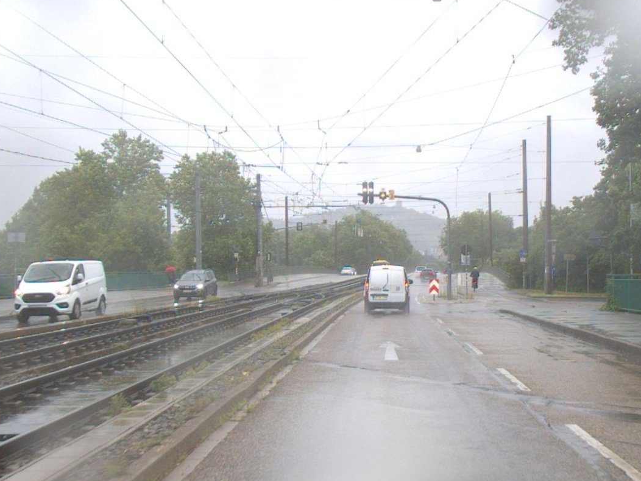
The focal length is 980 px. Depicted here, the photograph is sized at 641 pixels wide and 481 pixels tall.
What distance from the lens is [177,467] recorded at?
7.82 m

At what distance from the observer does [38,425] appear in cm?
1041

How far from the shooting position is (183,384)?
486 inches

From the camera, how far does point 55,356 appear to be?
62.1ft

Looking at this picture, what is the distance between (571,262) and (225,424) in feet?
217

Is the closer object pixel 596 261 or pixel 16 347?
pixel 16 347

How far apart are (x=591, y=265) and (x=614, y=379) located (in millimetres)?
57449

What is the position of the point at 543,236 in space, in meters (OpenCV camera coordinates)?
(16.86, -0.34, 73.53)

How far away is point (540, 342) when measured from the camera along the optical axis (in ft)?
71.3

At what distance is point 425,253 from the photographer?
170 ft

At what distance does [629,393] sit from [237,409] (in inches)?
200

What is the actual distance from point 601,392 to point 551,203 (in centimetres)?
6736

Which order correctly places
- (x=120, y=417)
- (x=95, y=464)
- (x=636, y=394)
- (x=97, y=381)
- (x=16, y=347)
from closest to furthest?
(x=95, y=464) → (x=120, y=417) → (x=636, y=394) → (x=97, y=381) → (x=16, y=347)

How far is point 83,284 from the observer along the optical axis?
115ft

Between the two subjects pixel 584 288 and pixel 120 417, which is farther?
pixel 584 288

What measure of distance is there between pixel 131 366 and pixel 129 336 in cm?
740

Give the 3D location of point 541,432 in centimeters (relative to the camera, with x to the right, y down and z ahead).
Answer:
(215, 178, 939)

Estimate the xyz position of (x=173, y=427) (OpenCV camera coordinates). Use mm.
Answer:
(-1322, 1612, 9036)

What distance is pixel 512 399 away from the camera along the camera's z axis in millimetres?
11925

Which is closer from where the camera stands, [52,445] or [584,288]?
[52,445]

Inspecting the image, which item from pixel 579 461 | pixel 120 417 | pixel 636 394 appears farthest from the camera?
pixel 636 394

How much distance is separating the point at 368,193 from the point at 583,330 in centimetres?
3017

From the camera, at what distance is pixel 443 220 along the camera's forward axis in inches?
2040
